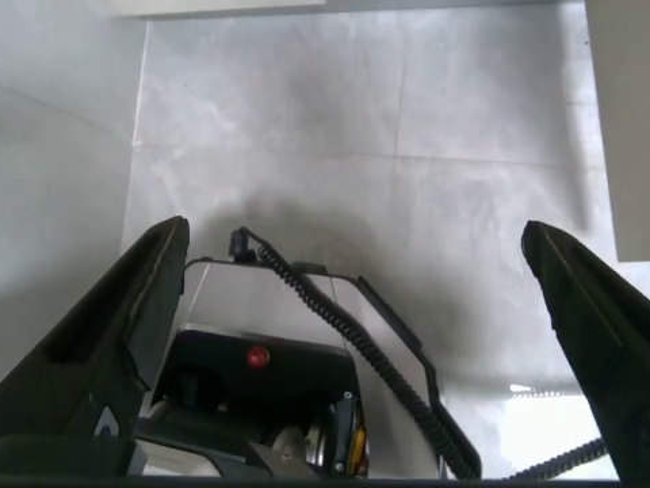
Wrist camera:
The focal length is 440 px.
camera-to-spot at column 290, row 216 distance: 0.84 m.
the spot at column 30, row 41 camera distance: 0.72 m.
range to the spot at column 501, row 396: 0.74 m.
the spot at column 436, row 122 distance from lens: 0.78 m.
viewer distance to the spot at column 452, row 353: 0.76 m.
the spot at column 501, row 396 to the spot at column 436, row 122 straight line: 0.49 m.
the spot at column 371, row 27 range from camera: 0.82 m.
